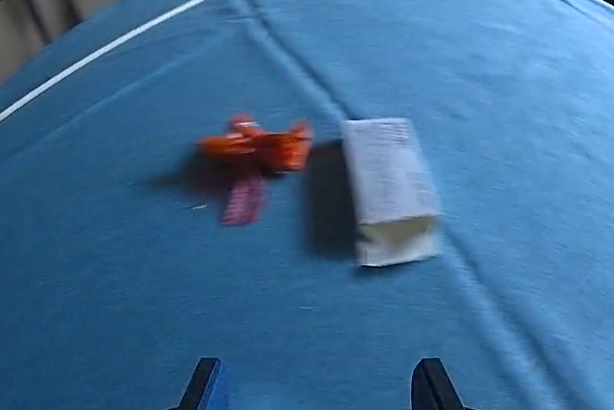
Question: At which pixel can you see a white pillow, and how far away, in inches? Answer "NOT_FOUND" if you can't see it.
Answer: NOT_FOUND

Question: Width of the white carton greater than 3 in? Reply YES or NO. Answer "NOT_FOUND" if you can't see it.
Answer: NO.

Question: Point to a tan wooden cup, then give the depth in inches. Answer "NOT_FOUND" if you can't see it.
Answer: NOT_FOUND

Question: At which pixel can you see a blue tablecloth, and how far away, in inches? Answer "NOT_FOUND" if you can't see it.
Answer: (590, 180), 11.9 in

Question: Where in the image do you see the small pink scrap, and how far from the camera (in inches)? Answer "NOT_FOUND" if you can't see it.
Answer: (243, 203), 12.5 in

